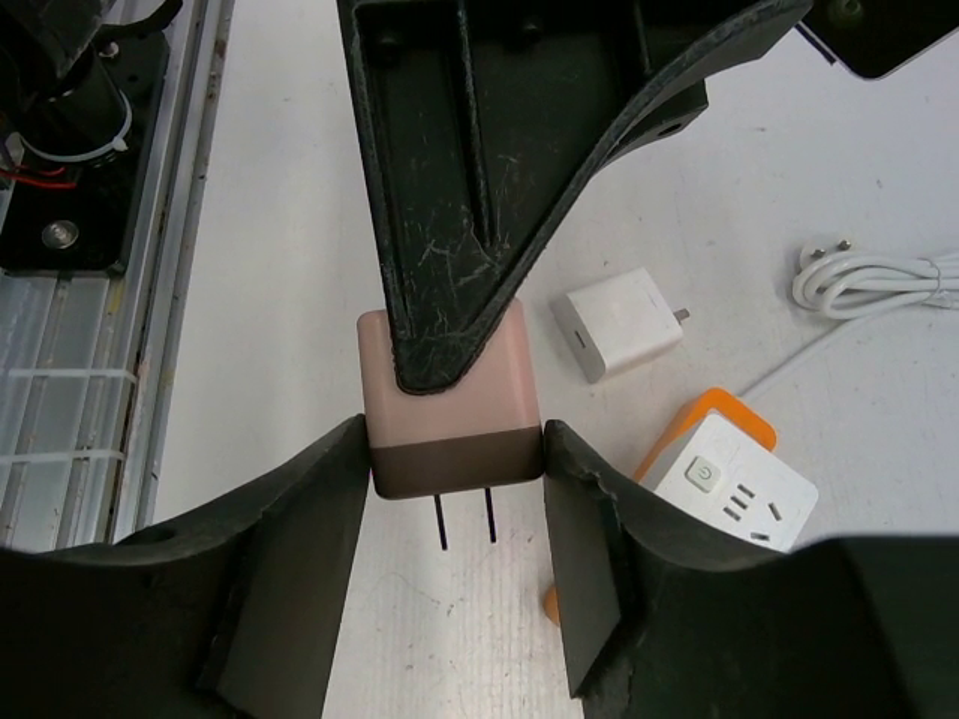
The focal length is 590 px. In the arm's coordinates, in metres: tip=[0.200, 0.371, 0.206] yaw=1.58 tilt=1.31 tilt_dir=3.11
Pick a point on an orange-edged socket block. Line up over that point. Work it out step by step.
Orange-edged socket block: pixel (734, 483)
Where the gripper would land: (455, 433)
Offset right in the image: about 0.131 m
Offset up in the image: about 0.013 m, after correcting for the viewing angle (in raw pixels, the point is below the landing spot)
Image right, in the arm's axes = (cos(yaw), sin(yaw)) = (cos(1.58), sin(1.58)) = (-0.009, 1.000)
Image up, in the arm's axes = (-sin(yaw), cos(yaw)) = (-1.000, -0.009)
Move = offset right * image right + offset up * image up = 0.131 * (-0.009, 1.000) + 0.013 * (-1.000, -0.009) = (-0.014, 0.131) m
Target = tip + move = (0.200, 0.371) + (-0.014, 0.131) = (0.186, 0.502) m
Length of the move = sqrt((-0.014)^2 + 0.131^2) = 0.132 m
Already lined up (within 0.02 m)? 0.132 >= 0.02, so no
